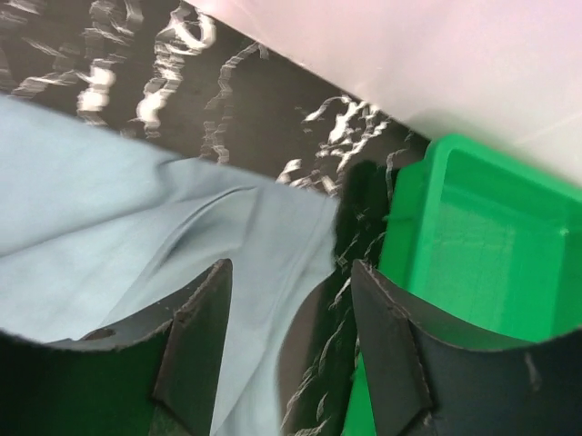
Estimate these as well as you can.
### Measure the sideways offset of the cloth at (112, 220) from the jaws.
left 4.4 inches

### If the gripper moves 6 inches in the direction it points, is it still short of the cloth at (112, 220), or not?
no

